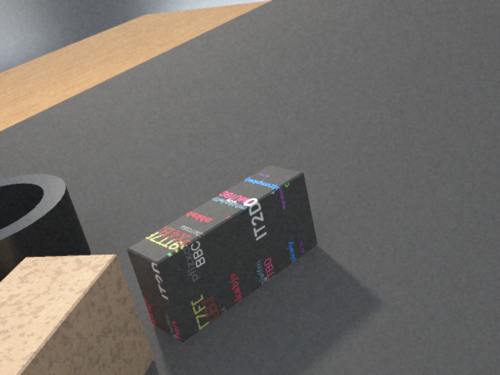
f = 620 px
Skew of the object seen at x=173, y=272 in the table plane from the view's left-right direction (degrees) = 43
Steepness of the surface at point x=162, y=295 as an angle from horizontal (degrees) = 90
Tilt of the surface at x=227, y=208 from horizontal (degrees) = 0
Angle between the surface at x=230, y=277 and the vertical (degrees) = 0
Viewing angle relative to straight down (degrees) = 65
